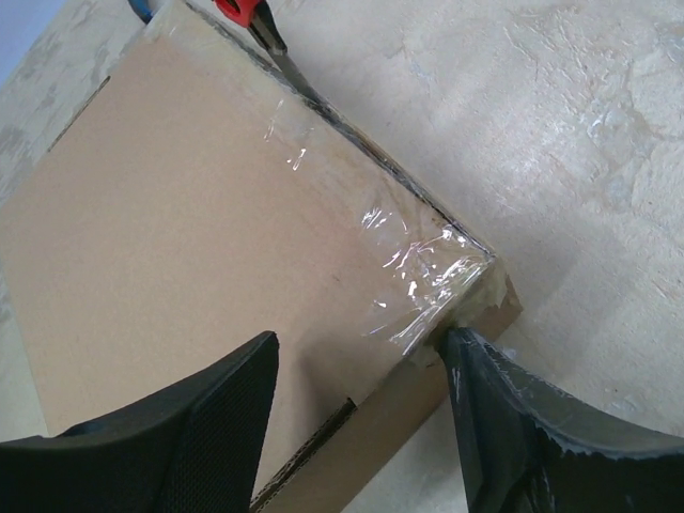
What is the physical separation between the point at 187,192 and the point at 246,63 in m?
0.066

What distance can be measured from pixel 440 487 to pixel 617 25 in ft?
0.726

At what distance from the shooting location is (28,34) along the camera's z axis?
1.803 feet

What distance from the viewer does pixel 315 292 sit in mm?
161

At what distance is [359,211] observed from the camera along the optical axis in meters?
0.163

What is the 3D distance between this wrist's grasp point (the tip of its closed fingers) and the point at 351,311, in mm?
10

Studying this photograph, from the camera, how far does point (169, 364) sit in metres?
0.185

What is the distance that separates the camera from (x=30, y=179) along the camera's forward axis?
296 millimetres

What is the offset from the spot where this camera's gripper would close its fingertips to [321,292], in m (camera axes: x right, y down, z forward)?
(-0.016, -0.013, 0.012)

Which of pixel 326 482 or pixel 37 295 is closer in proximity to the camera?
pixel 326 482

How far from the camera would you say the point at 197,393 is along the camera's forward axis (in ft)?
0.320

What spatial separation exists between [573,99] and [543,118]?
0.015 meters

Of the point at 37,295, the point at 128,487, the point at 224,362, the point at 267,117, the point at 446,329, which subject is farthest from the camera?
the point at 37,295

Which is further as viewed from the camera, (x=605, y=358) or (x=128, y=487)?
(x=605, y=358)

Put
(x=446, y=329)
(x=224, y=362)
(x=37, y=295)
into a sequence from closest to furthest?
(x=224, y=362)
(x=446, y=329)
(x=37, y=295)

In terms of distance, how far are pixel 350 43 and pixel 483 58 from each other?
3.63 inches

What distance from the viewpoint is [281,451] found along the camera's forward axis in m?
0.149

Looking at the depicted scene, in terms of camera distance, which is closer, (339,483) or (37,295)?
(339,483)

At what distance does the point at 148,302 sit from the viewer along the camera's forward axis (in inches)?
8.00

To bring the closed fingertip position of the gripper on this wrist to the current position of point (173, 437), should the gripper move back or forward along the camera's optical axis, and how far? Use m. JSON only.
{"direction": "back", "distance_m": 0.066}

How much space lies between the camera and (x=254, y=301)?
17.3cm

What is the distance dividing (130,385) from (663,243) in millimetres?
218

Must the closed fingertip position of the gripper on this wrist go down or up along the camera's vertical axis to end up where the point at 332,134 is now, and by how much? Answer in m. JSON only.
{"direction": "up", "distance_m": 0.073}

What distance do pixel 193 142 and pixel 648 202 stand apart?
0.656ft

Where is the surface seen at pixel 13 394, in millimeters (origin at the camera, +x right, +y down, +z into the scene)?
(-229, 97, 346)

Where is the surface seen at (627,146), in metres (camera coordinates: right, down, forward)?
(0.121, -0.047, 0.182)

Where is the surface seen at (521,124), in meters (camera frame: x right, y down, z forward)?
(0.085, -0.063, 0.211)
